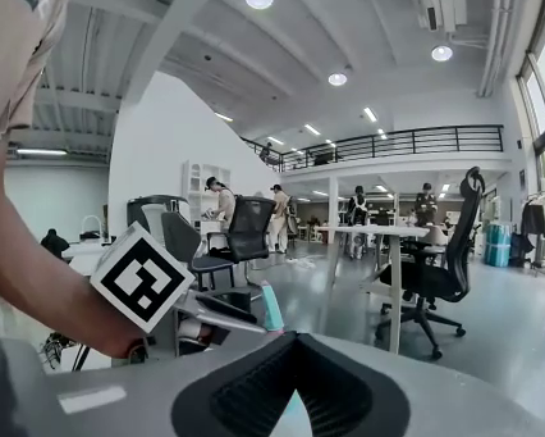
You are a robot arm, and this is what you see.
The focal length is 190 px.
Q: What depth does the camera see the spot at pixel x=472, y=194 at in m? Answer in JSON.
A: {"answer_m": 0.78}
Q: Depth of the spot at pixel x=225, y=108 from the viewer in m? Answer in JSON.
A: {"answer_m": 7.77}
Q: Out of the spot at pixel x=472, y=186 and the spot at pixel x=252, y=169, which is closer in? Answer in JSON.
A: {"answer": "spot at pixel x=472, y=186"}
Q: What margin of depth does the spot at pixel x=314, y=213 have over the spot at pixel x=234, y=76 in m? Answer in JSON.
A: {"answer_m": 1.80}
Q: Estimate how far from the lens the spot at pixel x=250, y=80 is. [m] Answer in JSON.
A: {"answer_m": 6.23}
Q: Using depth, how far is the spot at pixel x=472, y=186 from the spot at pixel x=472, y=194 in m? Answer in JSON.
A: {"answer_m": 0.05}
